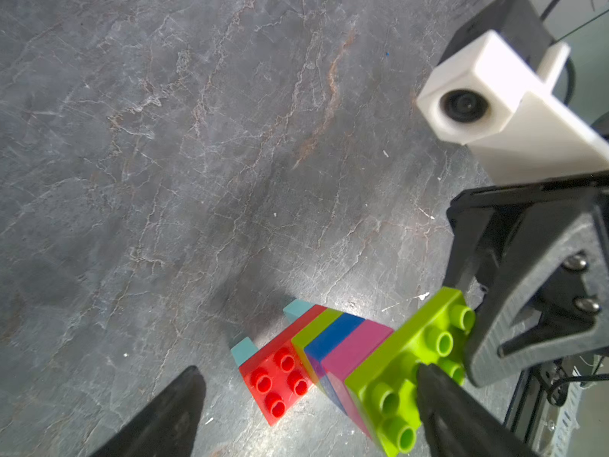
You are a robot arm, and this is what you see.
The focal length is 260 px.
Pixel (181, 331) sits 18.2 centimetres from the camera.
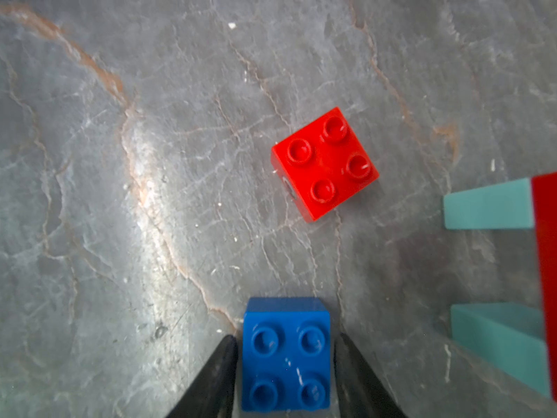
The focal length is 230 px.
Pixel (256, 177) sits 10.8 centimetres from the camera.
